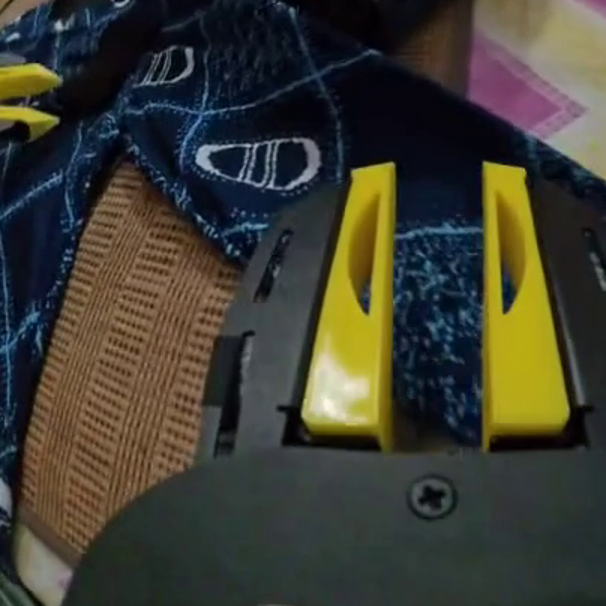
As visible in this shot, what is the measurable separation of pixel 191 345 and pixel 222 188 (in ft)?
0.333

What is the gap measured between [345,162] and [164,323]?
159mm

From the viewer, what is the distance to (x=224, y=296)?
0.900ft

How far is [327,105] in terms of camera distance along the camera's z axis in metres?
0.280

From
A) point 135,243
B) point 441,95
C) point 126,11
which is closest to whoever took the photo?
point 441,95

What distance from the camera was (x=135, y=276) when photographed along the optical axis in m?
0.309

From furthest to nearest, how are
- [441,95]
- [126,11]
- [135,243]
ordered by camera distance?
[126,11], [135,243], [441,95]

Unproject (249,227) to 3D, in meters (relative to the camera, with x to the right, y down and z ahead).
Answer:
(-0.033, -0.044, 0.259)

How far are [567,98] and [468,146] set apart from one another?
100mm

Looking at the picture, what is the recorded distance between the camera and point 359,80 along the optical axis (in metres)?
0.252

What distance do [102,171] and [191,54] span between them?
13.3 centimetres

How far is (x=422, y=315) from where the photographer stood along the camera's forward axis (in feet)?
0.704

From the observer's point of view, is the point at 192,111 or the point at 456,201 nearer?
the point at 456,201

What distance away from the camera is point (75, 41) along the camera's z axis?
483 millimetres

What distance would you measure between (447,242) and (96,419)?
0.836ft

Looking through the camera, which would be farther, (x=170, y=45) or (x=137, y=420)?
(x=170, y=45)

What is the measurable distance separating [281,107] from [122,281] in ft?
0.572

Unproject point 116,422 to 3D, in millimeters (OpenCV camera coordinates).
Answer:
(-122, 81, 275)

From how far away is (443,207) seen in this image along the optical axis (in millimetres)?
234

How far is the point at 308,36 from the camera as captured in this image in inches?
10.08

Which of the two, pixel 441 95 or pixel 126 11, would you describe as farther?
pixel 126 11

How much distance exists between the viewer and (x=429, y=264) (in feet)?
0.744

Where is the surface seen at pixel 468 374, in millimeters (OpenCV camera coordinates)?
(76, 37, 196)
